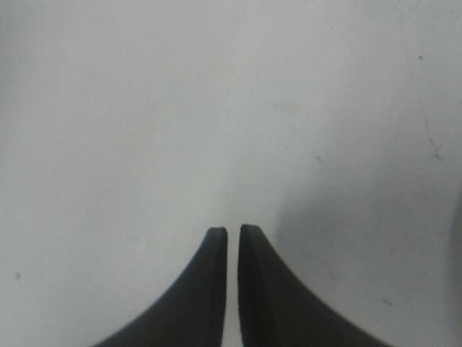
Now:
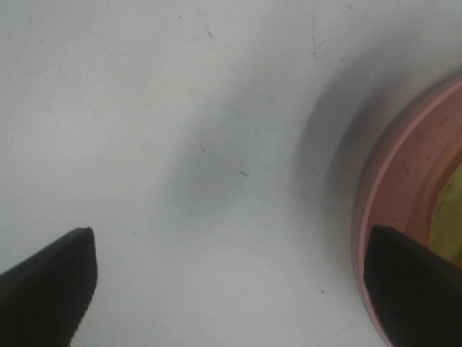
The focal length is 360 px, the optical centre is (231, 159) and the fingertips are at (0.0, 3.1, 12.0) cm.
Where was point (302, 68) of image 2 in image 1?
[428, 172]
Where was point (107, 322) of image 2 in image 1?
out of view
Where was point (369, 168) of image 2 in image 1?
out of view
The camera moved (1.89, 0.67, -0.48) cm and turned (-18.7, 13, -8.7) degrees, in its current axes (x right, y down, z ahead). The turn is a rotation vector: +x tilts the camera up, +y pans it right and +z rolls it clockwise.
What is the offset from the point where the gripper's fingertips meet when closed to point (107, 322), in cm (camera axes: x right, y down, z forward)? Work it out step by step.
Match in image 1: out of view, so can't triangulate
Estimated depth ≈ 22.9 cm
Right of the camera ≈ -7.7 cm
Down from the camera ≈ 10.3 cm
From the fingertips = (right, down, depth) − fingertips = (-7.7, 10.3, 22.9) − (0.0, 3.1, 12.0) = (-7.7, 7.2, 10.9) cm
Between the fingers? no
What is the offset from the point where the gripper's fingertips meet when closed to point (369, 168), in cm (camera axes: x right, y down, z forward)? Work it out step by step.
Match in image 1: out of view, so can't triangulate
Estimated depth ≈ 21.9 cm
Right of the camera = (x − centre x) × depth / focal length = (369 − 231) × 21.9 / 360 = 8.4 cm
Down from the camera = (y − centre y) × depth / focal length = (168 − 159) × 21.9 / 360 = 0.5 cm
From the fingertips = (right, down, depth) − fingertips = (8.4, 0.5, 21.9) − (0.0, 3.1, 12.0) = (8.4, -2.6, 9.9) cm
Between the fingers? no
